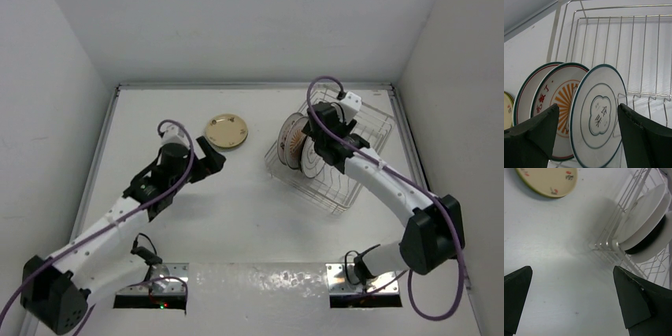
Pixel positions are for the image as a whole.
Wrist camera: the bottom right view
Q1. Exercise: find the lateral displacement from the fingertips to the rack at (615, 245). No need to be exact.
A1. Close to 88 millimeters to the right.

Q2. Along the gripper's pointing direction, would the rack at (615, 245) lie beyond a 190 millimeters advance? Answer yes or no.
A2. No.

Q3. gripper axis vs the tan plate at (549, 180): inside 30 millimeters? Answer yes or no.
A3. No.

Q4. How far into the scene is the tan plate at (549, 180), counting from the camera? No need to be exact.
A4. Somewhere near 303 millimeters.

